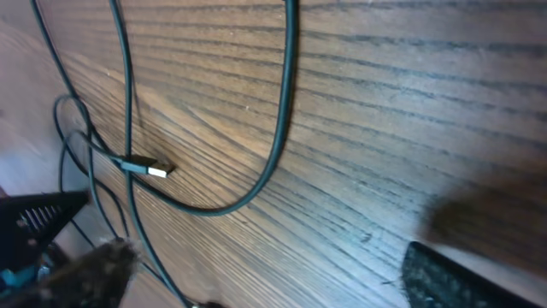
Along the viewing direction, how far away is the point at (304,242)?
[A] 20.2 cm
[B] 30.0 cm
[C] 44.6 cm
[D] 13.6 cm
[D]
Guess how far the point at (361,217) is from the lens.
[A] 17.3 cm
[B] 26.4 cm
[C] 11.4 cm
[C]
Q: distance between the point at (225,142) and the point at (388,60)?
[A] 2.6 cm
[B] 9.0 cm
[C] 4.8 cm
[B]
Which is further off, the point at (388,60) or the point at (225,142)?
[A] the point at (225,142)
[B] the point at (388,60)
[A]
